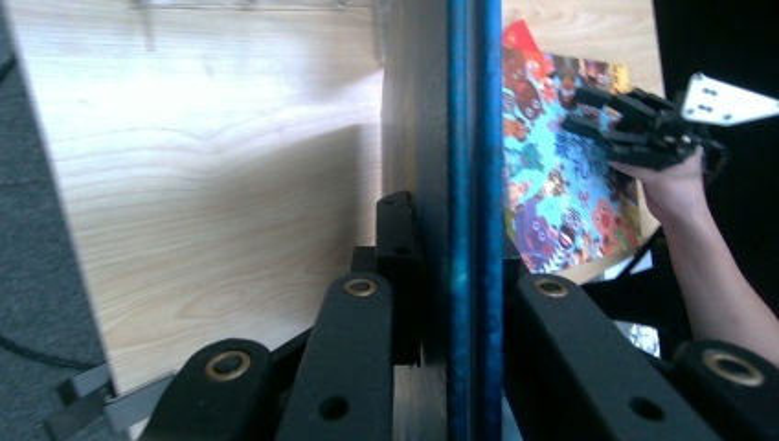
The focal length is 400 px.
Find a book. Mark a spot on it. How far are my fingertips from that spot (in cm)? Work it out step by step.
Where the fingertips would meet: at (425, 227), depth ≈ 11.2 cm
Book: at (572, 197), depth ≈ 48.8 cm
Ahead = object depth − fingertip depth = 48.8 − 11.2 = 37.6 cm
Right of the fingertips ≈ 21.4 cm
Down from the fingertips ≈ -3.0 cm
Total distance = √(ahead² + right² + down²) = √(37.6² + 21.4² + (-3.0)²) = 43.4 cm
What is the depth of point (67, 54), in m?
0.253
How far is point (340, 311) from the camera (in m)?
0.070
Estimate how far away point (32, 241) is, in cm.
72.2
